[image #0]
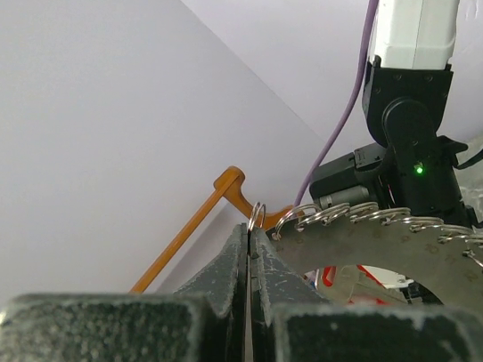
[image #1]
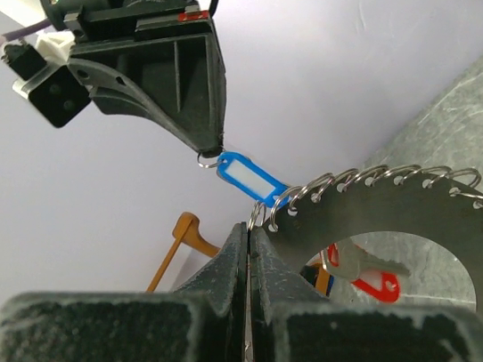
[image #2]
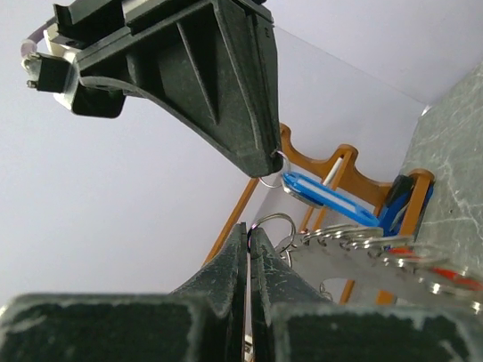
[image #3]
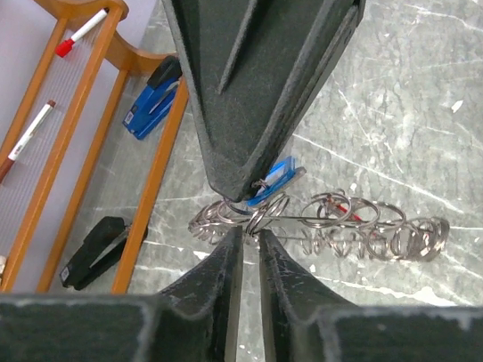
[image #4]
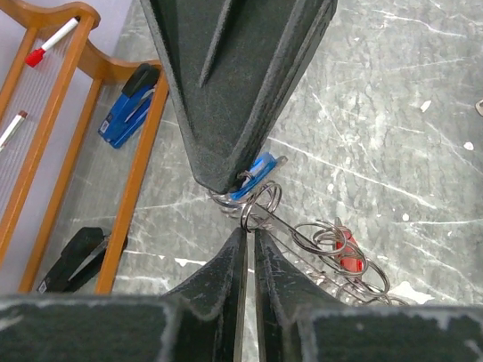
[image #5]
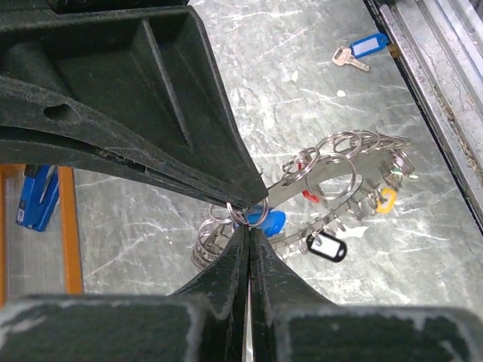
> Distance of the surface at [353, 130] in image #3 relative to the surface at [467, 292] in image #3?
0.227 meters
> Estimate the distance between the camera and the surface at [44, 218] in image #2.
0.698 meters
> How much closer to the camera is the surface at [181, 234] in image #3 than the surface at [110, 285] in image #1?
0.158 meters
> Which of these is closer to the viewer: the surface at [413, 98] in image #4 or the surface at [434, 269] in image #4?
the surface at [434, 269] in image #4
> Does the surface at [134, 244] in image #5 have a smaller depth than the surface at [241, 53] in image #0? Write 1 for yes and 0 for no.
1
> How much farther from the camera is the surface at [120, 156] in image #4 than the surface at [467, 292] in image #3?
0.282 meters
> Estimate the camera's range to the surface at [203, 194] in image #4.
0.515 meters
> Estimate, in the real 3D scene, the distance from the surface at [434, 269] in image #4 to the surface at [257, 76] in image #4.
0.337 meters
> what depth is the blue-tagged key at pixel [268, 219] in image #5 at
0.167 meters
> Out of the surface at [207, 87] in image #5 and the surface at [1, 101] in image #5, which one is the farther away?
the surface at [207, 87] in image #5
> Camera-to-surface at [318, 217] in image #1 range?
0.171 meters
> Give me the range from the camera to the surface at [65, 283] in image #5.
0.557 meters
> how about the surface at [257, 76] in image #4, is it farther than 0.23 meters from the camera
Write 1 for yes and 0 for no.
0
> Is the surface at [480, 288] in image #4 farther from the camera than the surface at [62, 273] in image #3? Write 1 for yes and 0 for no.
0
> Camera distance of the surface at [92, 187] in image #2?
0.727 meters
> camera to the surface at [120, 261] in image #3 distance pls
0.523 meters
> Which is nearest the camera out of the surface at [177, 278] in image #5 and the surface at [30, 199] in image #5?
the surface at [177, 278] in image #5
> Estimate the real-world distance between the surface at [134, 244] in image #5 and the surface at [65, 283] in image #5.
0.146 meters
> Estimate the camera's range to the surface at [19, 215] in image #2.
0.695 meters
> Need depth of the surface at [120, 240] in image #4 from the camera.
0.529 meters
